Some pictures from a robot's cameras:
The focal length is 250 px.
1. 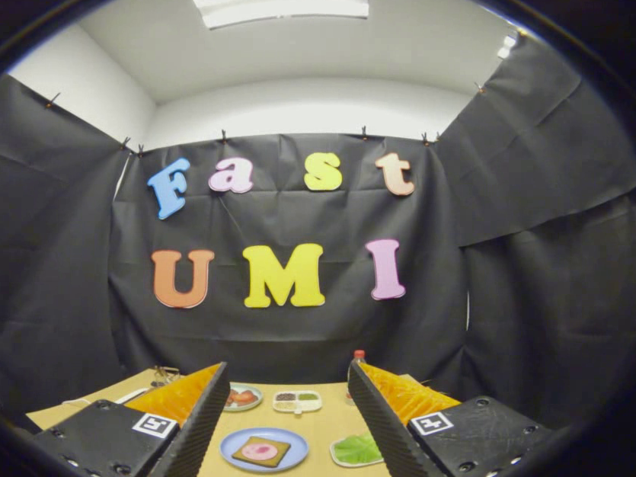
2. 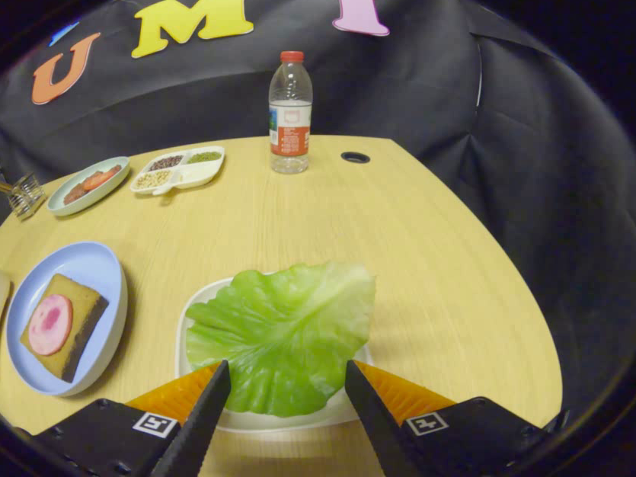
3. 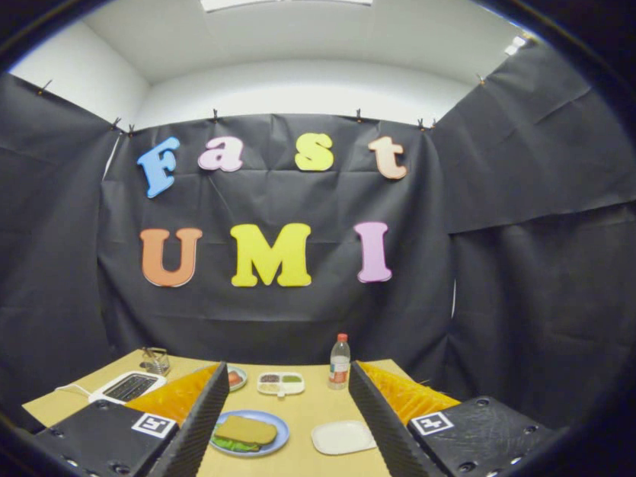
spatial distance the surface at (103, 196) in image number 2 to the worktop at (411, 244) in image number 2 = 52.3 centimeters
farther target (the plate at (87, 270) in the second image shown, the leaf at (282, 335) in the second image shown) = The plate
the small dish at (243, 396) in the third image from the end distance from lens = 62.0 centimeters
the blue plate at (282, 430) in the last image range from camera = 39.5 centimeters
